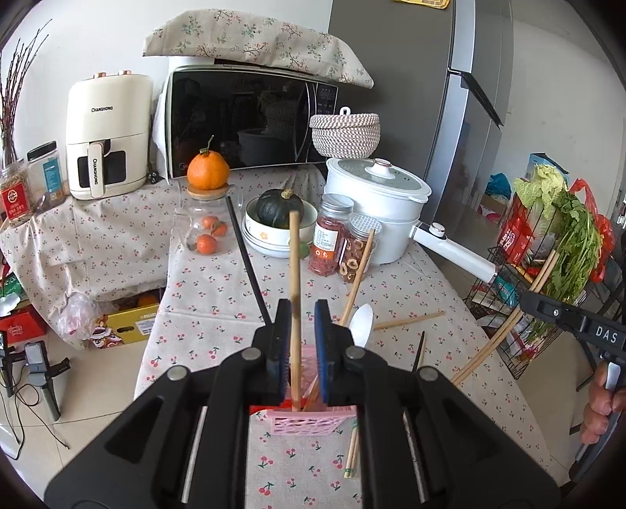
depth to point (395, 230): 44 cm.
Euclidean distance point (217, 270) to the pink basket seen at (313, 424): 32 cm.
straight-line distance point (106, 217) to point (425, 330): 71 cm.
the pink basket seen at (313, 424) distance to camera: 18 cm.
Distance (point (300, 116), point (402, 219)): 38 cm.
